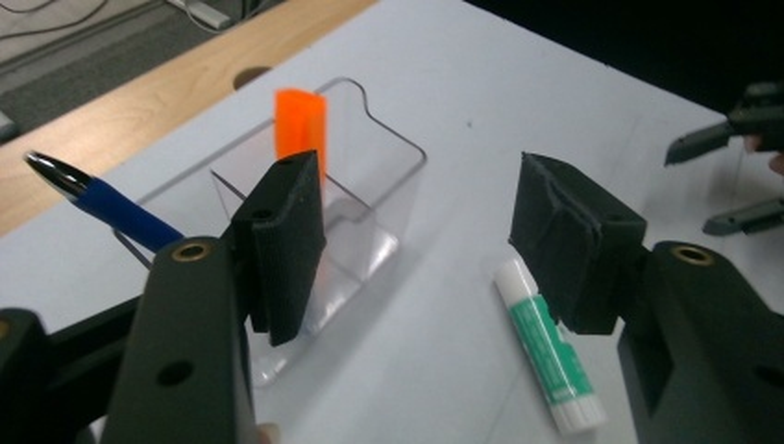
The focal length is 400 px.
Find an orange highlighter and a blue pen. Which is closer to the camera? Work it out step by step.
Orange highlighter: at (300, 106), depth ≈ 17.1 cm
Blue pen: at (85, 189), depth ≈ 12.7 cm
Comparison: 12.7 < 17.1
Closer to the camera: blue pen
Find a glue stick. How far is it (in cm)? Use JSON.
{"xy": [572, 402], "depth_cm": 20.3}
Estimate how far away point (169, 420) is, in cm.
4.6
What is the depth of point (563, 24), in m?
1.041
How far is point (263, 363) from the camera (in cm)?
21.8
